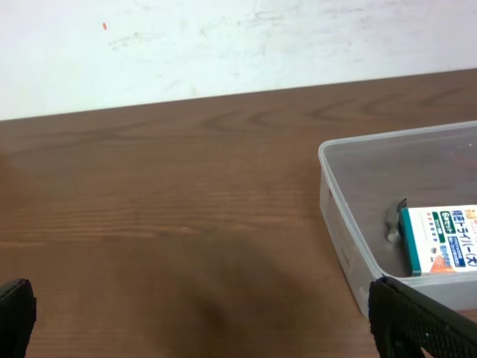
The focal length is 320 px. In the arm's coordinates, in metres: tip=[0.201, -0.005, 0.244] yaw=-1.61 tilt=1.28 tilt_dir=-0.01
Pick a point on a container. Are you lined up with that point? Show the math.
Container: at (437, 165)
Spot straight below the gripper: below the image
Error right in the image ≈ 0.278 m
Error up in the image ≈ 0.276 m
Image right, in the arm's axes = (cos(yaw), sin(yaw)) = (cos(-1.61), sin(-1.61)) = (-0.039, -0.999)
Image up, in the arm's axes = (-sin(yaw), cos(yaw)) = (0.999, -0.039)
Move = error right * image right + error up * image up = 0.278 * (-0.039, -0.999) + 0.276 * (0.999, -0.039) = (0.265, -0.288) m
New position = tip + move = (0.201, -0.005) + (0.265, -0.288) = (0.466, -0.293) m
Distance to move = sqrt(0.265^2 + (-0.288)^2) = 0.391 m
Lined up (within 0.02 m)? 0.391 >= 0.02, so no
